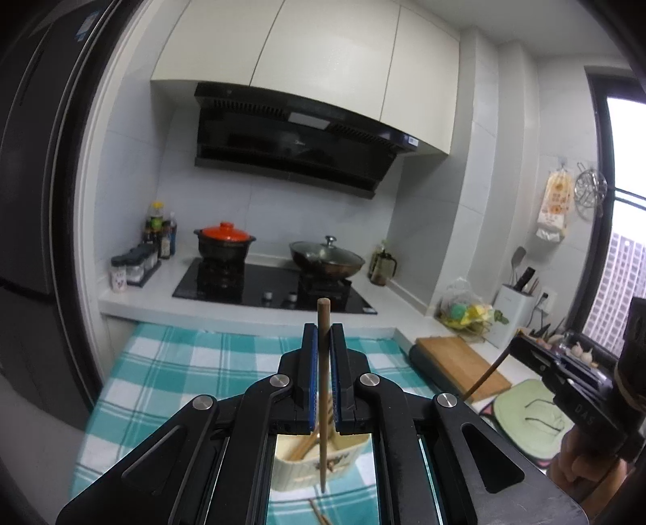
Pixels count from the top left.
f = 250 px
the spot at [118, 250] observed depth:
65 cm
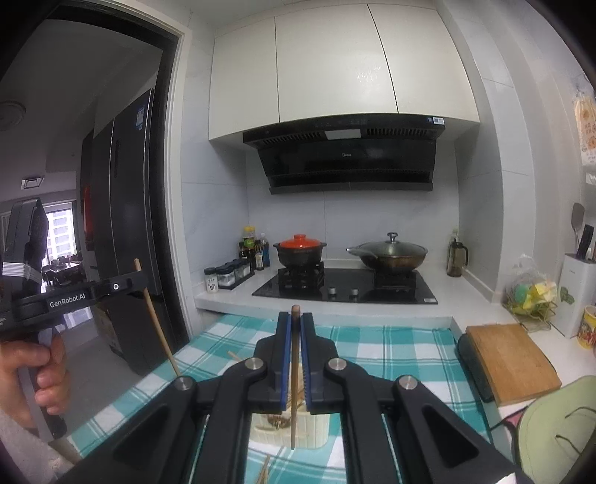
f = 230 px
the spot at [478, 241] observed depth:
77 cm
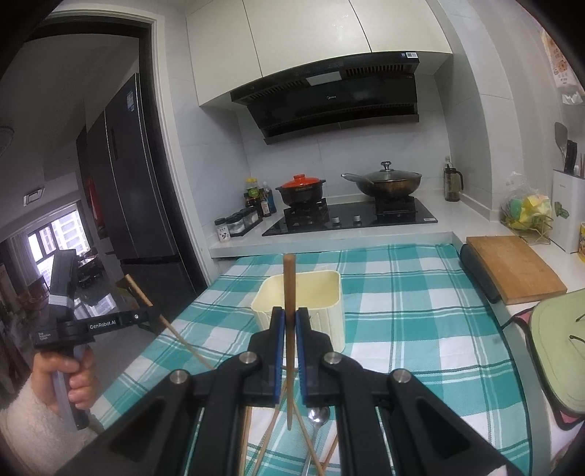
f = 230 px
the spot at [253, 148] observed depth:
130 cm
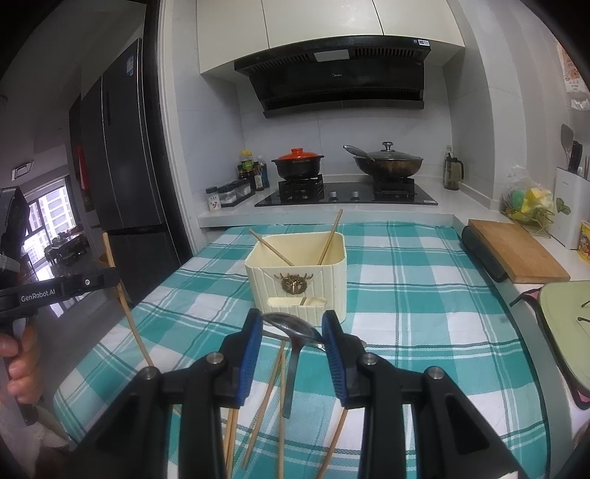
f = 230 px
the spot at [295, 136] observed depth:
118 cm
